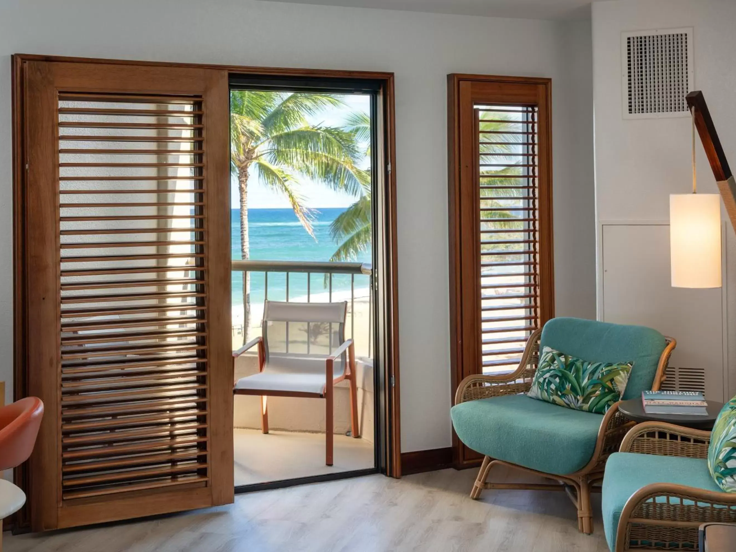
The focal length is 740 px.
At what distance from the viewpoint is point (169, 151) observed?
3.40 meters

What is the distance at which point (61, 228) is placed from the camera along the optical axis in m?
3.32

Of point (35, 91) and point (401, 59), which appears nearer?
point (35, 91)

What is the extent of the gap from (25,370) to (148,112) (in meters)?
1.28

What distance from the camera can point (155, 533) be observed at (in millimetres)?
3256

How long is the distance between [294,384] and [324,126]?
333cm

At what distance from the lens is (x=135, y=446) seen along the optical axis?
11.1 feet

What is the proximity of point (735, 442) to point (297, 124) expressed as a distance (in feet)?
18.3

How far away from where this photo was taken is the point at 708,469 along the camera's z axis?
269cm

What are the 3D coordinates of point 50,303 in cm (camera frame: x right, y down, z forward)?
(-139, 12, 323)

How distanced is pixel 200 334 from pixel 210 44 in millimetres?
1401

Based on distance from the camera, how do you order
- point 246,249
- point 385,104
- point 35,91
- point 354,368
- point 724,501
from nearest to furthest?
point 724,501, point 35,91, point 385,104, point 354,368, point 246,249

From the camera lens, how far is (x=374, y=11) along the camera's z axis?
393cm

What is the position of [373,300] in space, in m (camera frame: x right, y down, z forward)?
(0.03, 0.13, 4.11)

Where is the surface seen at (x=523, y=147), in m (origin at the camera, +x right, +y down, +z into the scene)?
(0.89, -0.73, 4.24)

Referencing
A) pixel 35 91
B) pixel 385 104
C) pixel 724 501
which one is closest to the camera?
pixel 724 501

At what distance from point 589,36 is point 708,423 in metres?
2.39

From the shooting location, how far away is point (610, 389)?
11.3ft

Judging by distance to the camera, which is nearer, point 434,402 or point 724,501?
point 724,501

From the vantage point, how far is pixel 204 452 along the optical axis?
3.50m

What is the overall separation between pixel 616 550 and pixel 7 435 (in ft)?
6.40

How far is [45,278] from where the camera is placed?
10.6 feet
